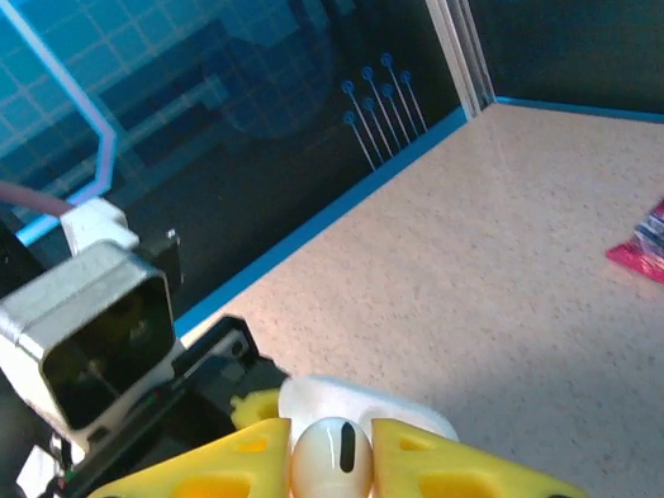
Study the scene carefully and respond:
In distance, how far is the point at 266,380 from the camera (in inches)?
6.96

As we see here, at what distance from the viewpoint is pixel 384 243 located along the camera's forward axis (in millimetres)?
612

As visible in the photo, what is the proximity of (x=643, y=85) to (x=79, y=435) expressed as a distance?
2.182 ft

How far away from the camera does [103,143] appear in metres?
0.603

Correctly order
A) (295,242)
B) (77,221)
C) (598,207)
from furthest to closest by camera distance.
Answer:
(295,242) > (598,207) > (77,221)

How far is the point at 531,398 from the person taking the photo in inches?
14.65

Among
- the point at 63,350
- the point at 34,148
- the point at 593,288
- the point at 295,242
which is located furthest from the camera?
the point at 295,242

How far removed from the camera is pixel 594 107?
2.137ft

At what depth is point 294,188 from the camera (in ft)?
2.428

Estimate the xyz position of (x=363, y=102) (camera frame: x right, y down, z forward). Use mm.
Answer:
(46, -218, 742)

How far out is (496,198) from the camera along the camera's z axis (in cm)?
58.1

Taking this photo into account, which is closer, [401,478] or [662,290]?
[401,478]

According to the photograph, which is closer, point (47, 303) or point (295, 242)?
point (47, 303)

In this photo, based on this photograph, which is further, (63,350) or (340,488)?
(63,350)

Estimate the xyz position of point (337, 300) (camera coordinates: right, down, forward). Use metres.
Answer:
(0.006, 0.060, 0.568)

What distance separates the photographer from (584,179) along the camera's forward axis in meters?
0.537

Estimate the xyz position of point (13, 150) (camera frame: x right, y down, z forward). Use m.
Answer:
(-0.366, -0.113, 0.562)

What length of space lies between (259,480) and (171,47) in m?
0.631

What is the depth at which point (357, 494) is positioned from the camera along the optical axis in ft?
0.274

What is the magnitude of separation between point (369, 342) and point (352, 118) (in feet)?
1.251

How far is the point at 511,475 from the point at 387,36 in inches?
29.30

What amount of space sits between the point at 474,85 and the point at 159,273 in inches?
29.35

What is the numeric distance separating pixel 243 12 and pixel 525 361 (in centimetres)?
52.4
